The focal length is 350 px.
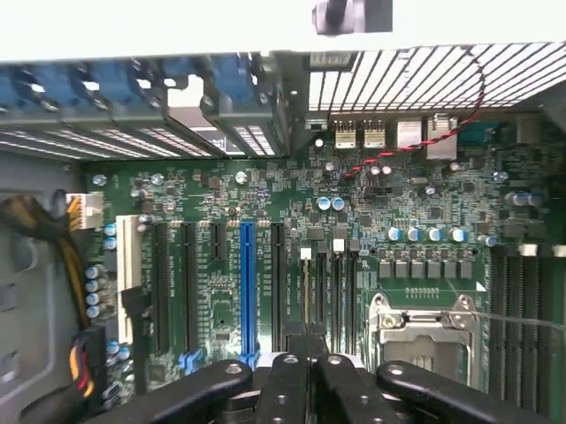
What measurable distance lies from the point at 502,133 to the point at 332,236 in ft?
0.42

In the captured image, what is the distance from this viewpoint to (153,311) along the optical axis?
23.9 cm

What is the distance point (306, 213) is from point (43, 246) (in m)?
0.16

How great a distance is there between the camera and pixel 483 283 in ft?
0.75

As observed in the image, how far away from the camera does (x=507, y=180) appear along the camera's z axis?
0.23 metres

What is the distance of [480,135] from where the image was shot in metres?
0.22

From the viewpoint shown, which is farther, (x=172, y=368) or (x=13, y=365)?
(x=172, y=368)

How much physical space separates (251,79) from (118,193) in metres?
0.16

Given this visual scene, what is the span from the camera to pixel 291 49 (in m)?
0.09

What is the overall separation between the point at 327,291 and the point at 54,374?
0.609ft

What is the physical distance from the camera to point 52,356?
0.726 ft

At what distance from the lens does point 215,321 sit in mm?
242

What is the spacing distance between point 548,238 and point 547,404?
110mm

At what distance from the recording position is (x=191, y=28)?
0.277 ft

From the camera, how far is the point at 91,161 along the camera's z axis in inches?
9.55

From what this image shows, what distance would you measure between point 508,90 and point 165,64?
154 millimetres

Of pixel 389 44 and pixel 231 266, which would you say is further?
pixel 231 266

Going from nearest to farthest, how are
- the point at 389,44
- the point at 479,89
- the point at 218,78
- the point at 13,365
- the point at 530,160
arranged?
the point at 389,44 → the point at 218,78 → the point at 479,89 → the point at 13,365 → the point at 530,160

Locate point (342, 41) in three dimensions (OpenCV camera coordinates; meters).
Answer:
(0.015, -0.043, 0.084)

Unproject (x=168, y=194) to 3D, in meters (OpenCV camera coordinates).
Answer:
(-0.079, -0.015, 0.241)

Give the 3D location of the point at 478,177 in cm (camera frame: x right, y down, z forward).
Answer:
(12.9, -2.6, 22.8)

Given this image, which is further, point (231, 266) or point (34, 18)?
point (231, 266)

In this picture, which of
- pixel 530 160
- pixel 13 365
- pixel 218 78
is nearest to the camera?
pixel 218 78
